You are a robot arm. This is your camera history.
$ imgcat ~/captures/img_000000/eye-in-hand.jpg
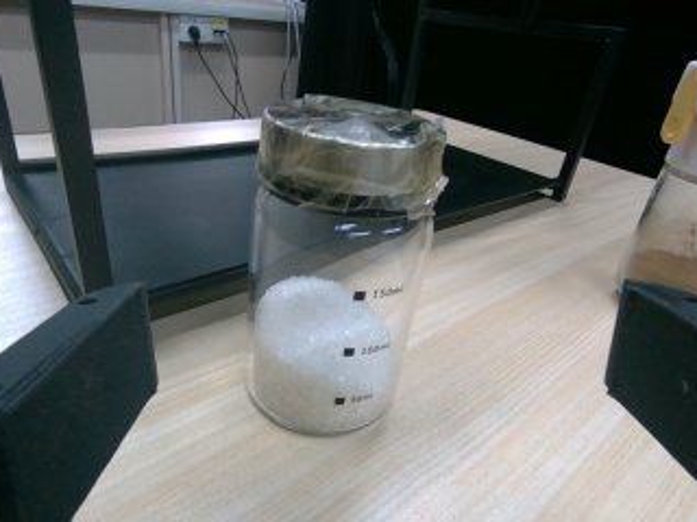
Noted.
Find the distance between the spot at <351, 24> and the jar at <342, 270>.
1415 mm
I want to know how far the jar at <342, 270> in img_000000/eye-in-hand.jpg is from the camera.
154 mm
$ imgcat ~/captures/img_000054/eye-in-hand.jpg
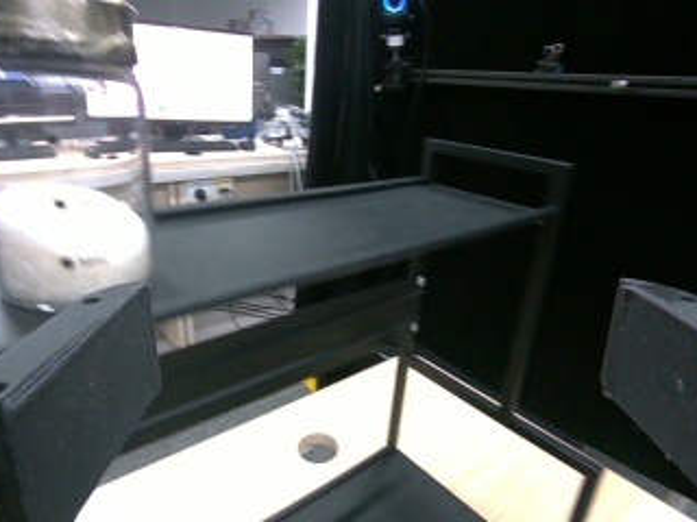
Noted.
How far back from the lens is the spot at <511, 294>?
1196 mm
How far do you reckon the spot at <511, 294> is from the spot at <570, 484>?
708 mm
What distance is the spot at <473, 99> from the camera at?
1270 mm
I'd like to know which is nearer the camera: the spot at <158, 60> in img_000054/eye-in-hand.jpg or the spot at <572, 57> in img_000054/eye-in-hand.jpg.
The spot at <572, 57> in img_000054/eye-in-hand.jpg
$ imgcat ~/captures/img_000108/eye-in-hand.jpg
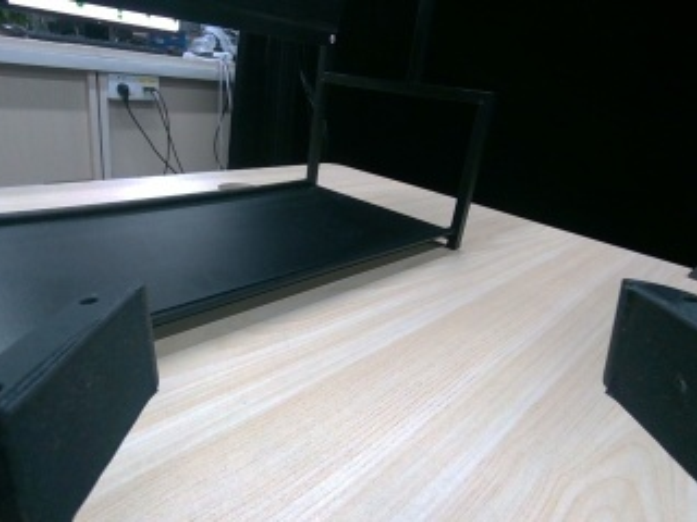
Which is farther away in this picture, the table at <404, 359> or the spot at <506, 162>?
The spot at <506, 162>
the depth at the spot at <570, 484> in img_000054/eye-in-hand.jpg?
526 mm
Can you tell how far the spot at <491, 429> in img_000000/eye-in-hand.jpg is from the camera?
202 mm
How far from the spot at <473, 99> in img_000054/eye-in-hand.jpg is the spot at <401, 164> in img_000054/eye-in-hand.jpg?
284 mm
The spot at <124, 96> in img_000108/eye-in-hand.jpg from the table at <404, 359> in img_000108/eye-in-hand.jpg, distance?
1656 mm
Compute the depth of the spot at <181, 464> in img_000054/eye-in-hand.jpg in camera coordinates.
514 mm
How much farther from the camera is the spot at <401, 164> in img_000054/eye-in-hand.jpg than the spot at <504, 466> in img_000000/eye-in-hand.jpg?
1261 mm
